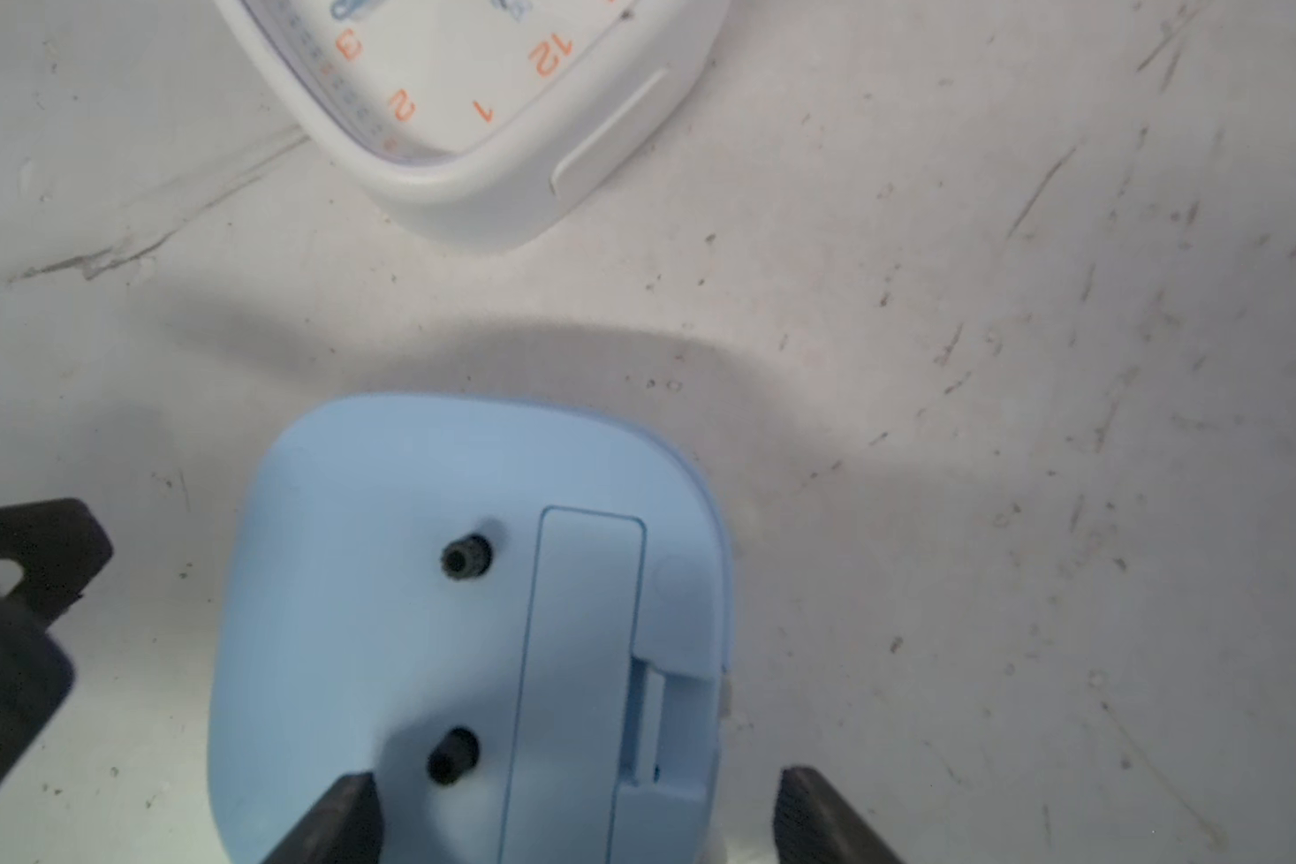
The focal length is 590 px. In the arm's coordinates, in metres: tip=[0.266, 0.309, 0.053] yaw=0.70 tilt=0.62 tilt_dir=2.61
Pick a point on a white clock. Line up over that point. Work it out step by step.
White clock: at (479, 73)
Going straight down, the gripper lands at: (575, 803)
Error right in the image ≈ -0.020 m
Error up in the image ≈ 0.123 m
Image right, in the arm's axes = (cos(yaw), sin(yaw)) = (cos(0.70), sin(0.70)) = (0.765, 0.644)
Image up, in the arm's axes = (-sin(yaw), cos(yaw)) = (-0.644, 0.765)
Move = error right × image right + error up × image up = -0.020 × (0.765, 0.644) + 0.123 × (-0.644, 0.765) = (-0.095, 0.081) m
Target = tip + move = (0.266, 0.309) + (-0.095, 0.081) = (0.171, 0.390) m
Length of the move = √((-0.095)² + 0.081²) = 0.125 m
Lined up before moving (within 0.02 m)? 0.125 ≥ 0.02, so no
